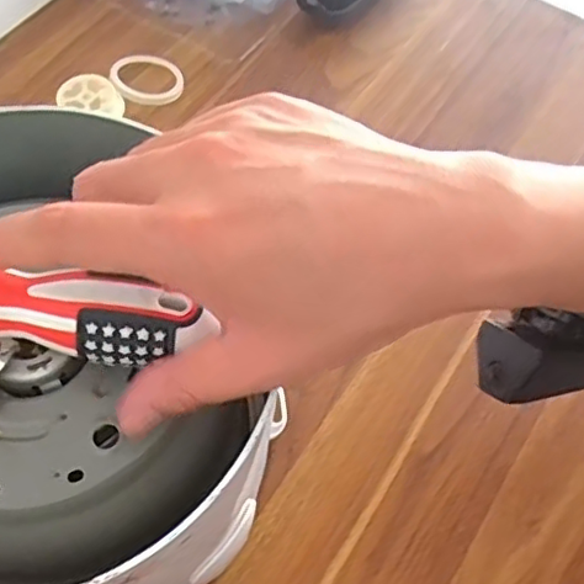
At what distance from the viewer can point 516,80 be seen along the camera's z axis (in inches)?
22.83

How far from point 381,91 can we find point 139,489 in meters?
0.403

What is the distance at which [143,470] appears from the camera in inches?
10.63

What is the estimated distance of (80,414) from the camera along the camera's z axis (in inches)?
10.75

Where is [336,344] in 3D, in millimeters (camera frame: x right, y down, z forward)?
(15, 17, 233)

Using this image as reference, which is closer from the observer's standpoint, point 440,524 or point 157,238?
point 157,238

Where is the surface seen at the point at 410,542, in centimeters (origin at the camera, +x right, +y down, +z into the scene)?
(6.4, 13.5, 38.0)

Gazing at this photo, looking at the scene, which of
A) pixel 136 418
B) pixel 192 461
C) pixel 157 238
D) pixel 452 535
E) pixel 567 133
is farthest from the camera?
pixel 567 133

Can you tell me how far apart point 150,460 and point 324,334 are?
0.092 meters

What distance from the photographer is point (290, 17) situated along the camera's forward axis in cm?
59.1

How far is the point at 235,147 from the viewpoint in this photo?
22.6cm

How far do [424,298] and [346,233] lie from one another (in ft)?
0.108

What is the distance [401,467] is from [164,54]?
0.374 metres

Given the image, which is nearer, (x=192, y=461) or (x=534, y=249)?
(x=534, y=249)

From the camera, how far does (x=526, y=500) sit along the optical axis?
0.393 metres

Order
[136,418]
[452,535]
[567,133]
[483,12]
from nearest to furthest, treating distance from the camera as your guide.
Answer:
[136,418], [452,535], [567,133], [483,12]

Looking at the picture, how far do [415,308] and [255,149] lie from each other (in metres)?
0.072

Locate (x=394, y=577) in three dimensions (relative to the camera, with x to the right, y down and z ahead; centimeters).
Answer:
(5.4, 15.0, 37.0)

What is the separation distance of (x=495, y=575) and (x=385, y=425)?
0.323ft

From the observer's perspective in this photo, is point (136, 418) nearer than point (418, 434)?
Yes

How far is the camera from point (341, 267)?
0.223m

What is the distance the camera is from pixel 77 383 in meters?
0.279

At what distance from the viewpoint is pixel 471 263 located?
0.748 feet
